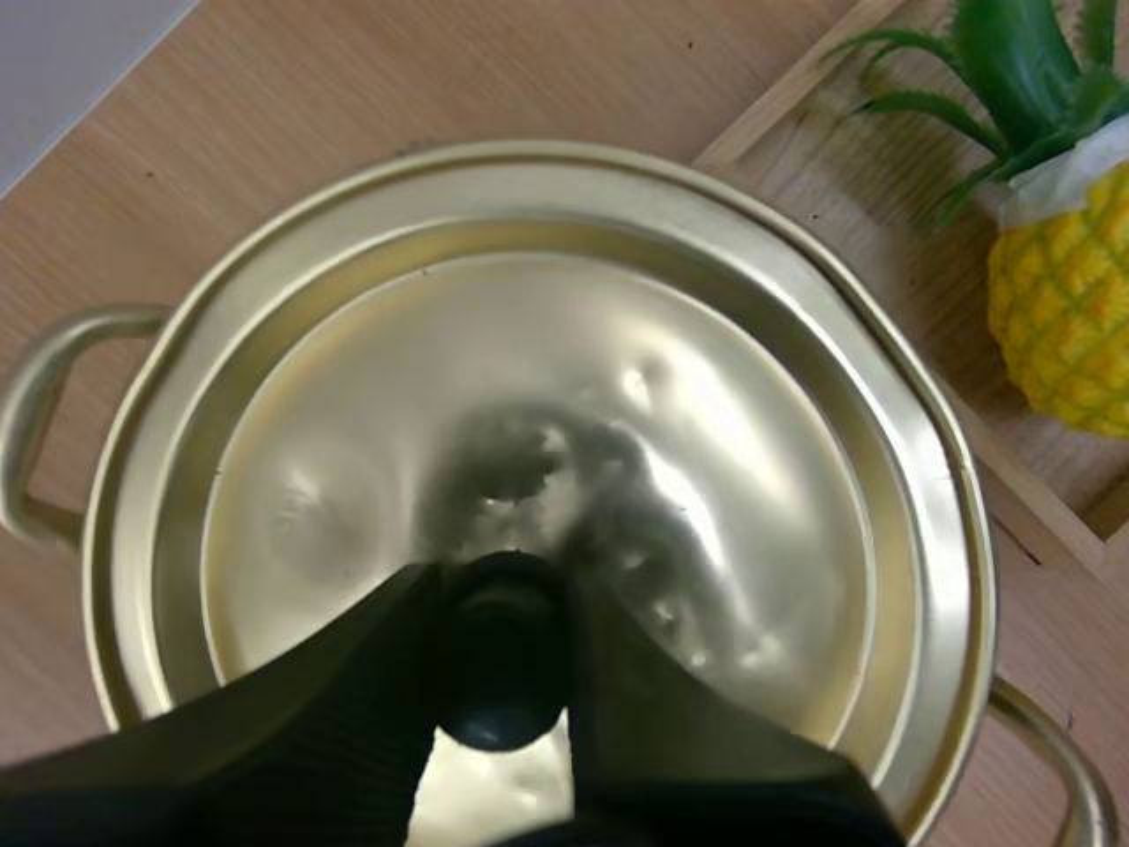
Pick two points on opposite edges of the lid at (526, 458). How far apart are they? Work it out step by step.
True size ≈ 16.3 cm
Edges: (125, 400), (984, 525)
Size in pixels = √((984 - 125)² + (525 - 400)²) = 868 px
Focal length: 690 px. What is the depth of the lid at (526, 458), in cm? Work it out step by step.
Distance = focal length × true size / size in pixels = 690 × 16.3 / 868 = 13.0 cm
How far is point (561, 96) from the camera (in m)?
0.21
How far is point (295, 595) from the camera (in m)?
0.14
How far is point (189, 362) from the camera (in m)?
0.13
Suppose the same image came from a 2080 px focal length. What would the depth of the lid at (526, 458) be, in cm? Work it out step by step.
Distance = focal length × true size / size in pixels = 2080 × 16.3 / 868 = 39.1 cm
